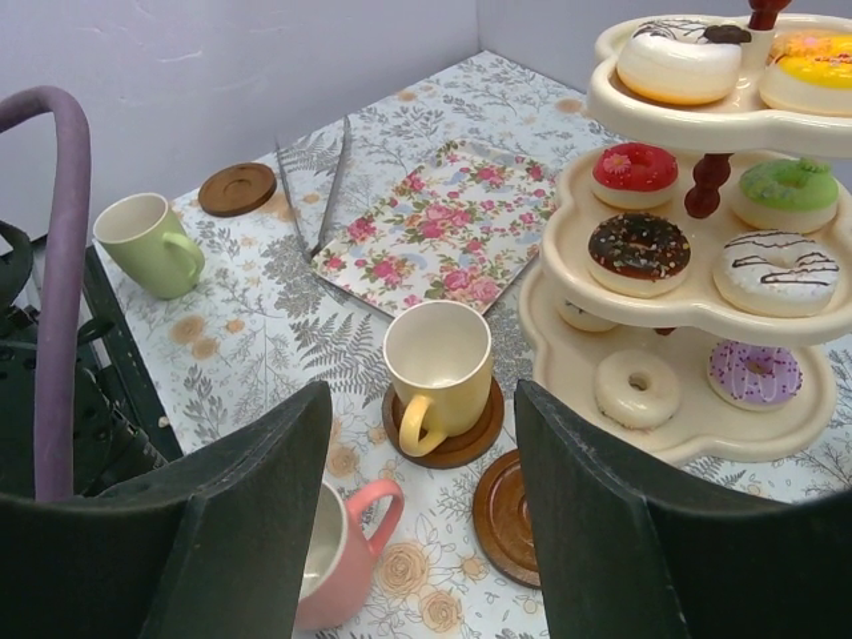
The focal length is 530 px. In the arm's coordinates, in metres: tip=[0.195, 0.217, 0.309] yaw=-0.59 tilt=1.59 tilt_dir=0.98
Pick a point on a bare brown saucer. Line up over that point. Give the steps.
Bare brown saucer: pixel (501, 515)
Spot straight below the gripper: (477, 620)
Gap right in the picture: about 0.023 m
Gap up in the picture: about 0.070 m
Picture right, in the arm's axes = (cos(yaw), sin(yaw)) = (cos(-0.59), sin(-0.59)) = (0.831, -0.556)
Picture up, in the arm's axes = (-sin(yaw), cos(yaw)) = (0.556, 0.831)
Move = gap right * picture right + gap up * picture up = 0.023 * (0.831, -0.556) + 0.070 * (0.556, 0.831) = (0.058, 0.045) m
New position = tip + move = (0.195, 0.217) + (0.058, 0.045) = (0.253, 0.262) m
Length of the move = sqrt(0.058^2 + 0.045^2) = 0.073 m
Lined up to begin with (within 0.02 m)? 0.073 >= 0.02, so no
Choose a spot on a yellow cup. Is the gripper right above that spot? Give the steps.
Yellow cup: pixel (439, 362)
Spot straight below the gripper: (477, 620)
Gap right in the picture: about -0.018 m
Gap up in the picture: about 0.189 m
Picture right, in the arm's axes = (cos(yaw), sin(yaw)) = (cos(-0.59), sin(-0.59)) = (0.831, -0.556)
Picture up, in the arm's axes = (-sin(yaw), cos(yaw)) = (0.556, 0.831)
Move = gap right * picture right + gap up * picture up = -0.018 * (0.831, -0.556) + 0.189 * (0.556, 0.831) = (0.090, 0.167) m
New position = tip + move = (0.195, 0.217) + (0.090, 0.167) = (0.285, 0.384) m
Length of the move = sqrt(0.090^2 + 0.167^2) = 0.190 m
Lined up (within 0.02 m)? 0.190 >= 0.02, so no
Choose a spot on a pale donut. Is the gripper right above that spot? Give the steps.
Pale donut: pixel (637, 386)
Spot straight below the gripper: (477, 620)
Gap right in the picture: about 0.150 m
Gap up in the picture: about 0.174 m
Picture right, in the arm's axes = (cos(yaw), sin(yaw)) = (cos(-0.59), sin(-0.59)) = (0.831, -0.556)
Picture up, in the arm's axes = (-sin(yaw), cos(yaw)) = (0.556, 0.831)
Move = gap right * picture right + gap up * picture up = 0.150 * (0.831, -0.556) + 0.174 * (0.556, 0.831) = (0.221, 0.061) m
New position = tip + move = (0.195, 0.217) + (0.221, 0.061) = (0.416, 0.278) m
Length of the move = sqrt(0.221^2 + 0.061^2) = 0.229 m
Lined up (within 0.02 m)? 0.229 >= 0.02, so no
